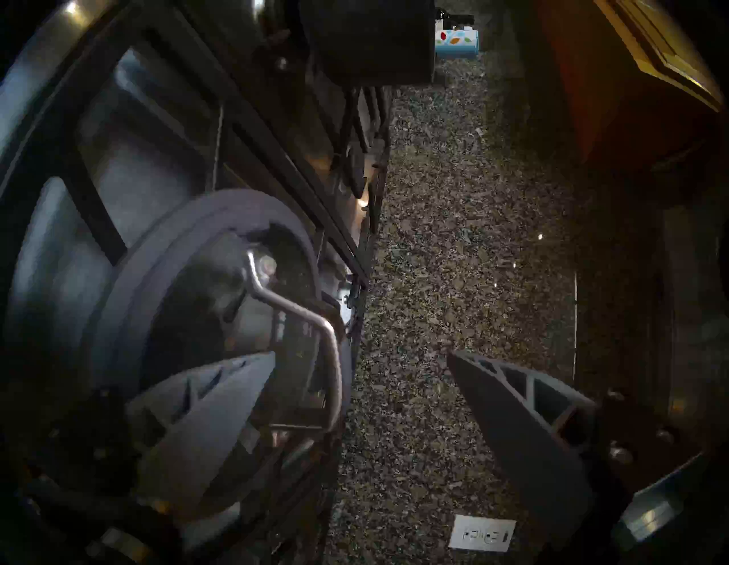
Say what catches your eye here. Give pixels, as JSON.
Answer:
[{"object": "lid", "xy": [129, 316]}]

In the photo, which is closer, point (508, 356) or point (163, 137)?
point (163, 137)

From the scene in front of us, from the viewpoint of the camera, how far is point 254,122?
0.160 meters

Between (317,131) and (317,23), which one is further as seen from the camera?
(317,131)

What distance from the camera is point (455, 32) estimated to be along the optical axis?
534mm

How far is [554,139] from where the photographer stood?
1.868ft

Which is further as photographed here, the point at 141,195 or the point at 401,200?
the point at 401,200

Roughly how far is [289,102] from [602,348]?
617 millimetres

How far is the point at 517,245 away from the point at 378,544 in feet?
2.088

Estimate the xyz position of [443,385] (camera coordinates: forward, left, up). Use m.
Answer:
(0.494, -0.154, -0.193)

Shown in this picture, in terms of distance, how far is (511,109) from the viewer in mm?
613

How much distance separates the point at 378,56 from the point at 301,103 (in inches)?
2.91

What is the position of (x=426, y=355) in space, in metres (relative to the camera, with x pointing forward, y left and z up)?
(0.515, -0.125, -0.142)

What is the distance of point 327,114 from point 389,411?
0.482 meters

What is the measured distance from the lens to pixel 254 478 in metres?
0.213

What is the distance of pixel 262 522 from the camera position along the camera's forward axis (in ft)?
0.750

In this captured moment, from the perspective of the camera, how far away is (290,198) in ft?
0.743

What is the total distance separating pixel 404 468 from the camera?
1.542ft
